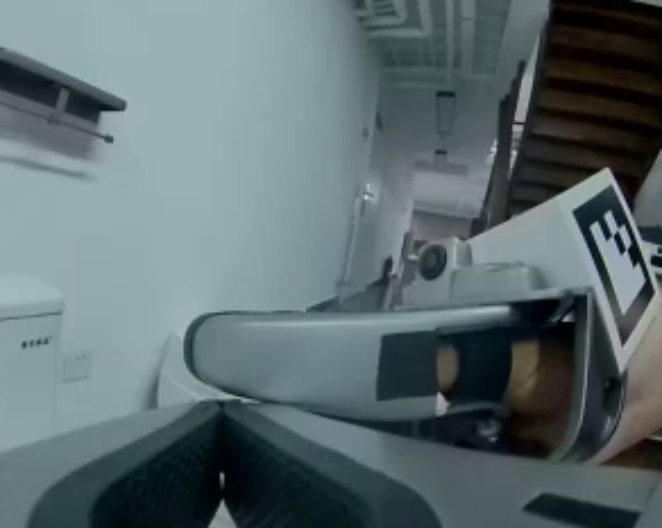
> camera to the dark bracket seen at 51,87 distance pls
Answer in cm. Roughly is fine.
The depth is 44 centimetres.
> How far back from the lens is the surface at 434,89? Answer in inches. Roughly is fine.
I'd estimate 138 inches.
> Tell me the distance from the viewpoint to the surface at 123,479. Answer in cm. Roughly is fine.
Looks like 6 centimetres.
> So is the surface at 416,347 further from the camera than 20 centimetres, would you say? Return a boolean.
false
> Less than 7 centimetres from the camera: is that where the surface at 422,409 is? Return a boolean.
false
